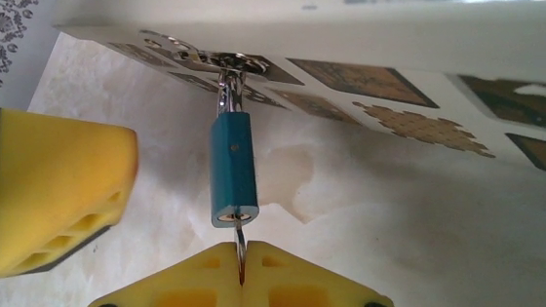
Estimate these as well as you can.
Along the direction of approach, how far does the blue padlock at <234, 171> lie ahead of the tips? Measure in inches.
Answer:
0.3 in
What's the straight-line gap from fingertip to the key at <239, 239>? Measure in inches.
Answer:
0.3 in
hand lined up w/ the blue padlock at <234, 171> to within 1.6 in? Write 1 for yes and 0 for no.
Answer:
1
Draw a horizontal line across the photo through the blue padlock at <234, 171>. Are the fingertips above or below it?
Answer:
below
